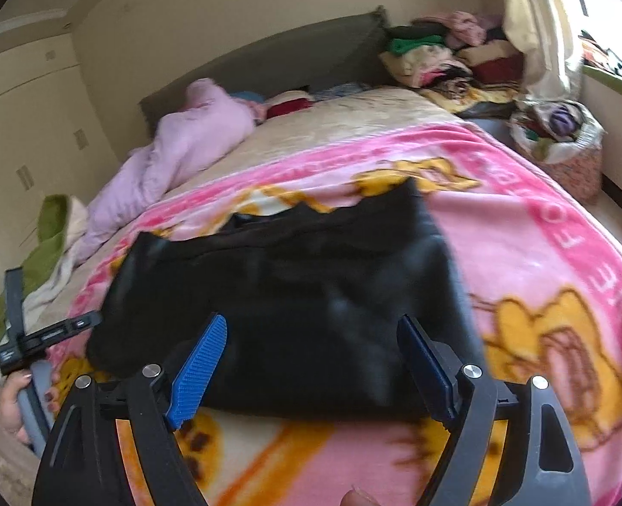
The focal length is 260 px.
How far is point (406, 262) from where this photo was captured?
20.0cm

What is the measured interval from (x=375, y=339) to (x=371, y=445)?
0.08 m

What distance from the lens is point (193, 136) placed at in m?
0.87

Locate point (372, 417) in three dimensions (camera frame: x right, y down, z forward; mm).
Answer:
(44, 118, 159)

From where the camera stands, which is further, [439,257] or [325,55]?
[325,55]

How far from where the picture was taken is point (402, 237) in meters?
0.22

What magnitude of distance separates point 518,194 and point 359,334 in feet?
1.02

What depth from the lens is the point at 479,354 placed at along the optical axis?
0.439 feet

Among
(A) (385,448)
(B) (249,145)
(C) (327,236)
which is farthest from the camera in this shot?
(B) (249,145)

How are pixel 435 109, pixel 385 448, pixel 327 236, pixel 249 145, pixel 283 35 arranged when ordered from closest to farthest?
1. pixel 385 448
2. pixel 327 236
3. pixel 435 109
4. pixel 249 145
5. pixel 283 35

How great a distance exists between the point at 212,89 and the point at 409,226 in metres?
1.22

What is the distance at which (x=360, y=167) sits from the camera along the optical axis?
0.50 m

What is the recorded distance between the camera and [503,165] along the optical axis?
0.35 metres

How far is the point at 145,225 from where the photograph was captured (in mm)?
619

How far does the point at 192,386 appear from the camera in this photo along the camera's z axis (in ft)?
0.25

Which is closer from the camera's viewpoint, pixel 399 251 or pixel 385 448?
pixel 385 448

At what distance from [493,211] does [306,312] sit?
0.868 feet

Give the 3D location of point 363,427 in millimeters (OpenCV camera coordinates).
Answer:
(38, 127, 159)

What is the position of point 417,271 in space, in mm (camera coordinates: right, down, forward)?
(82, 14, 192)

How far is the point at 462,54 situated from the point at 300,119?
1.01 m

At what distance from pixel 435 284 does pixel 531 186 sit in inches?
11.41

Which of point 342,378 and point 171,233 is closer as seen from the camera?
point 342,378

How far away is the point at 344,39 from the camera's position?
1.38 meters
